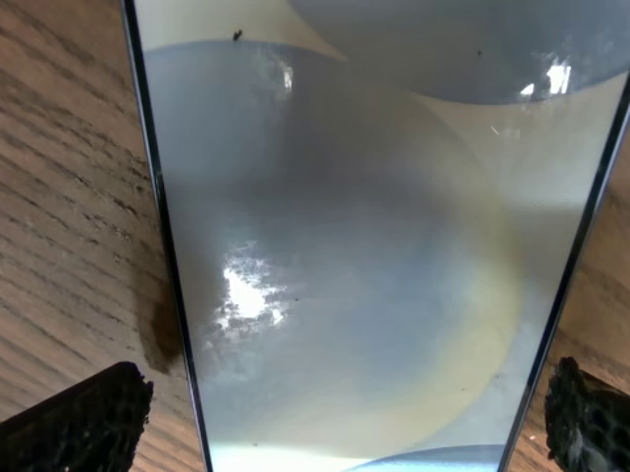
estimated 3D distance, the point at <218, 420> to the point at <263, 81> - 7.6 centimetres.
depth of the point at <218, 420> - 9.9 centimetres.
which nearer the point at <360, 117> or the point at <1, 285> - The point at <360, 117>.
